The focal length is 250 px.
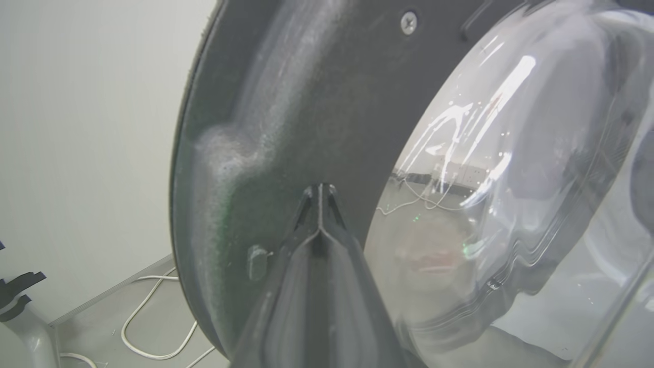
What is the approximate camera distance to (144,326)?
0.652 meters

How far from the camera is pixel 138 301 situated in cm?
71.7

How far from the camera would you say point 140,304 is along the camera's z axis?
706 millimetres

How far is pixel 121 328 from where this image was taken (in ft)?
2.117

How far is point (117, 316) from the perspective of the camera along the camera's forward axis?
2.211 feet

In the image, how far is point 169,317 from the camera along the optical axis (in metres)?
0.672

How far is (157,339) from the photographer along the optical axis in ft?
2.034

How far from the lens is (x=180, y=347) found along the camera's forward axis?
1.969ft
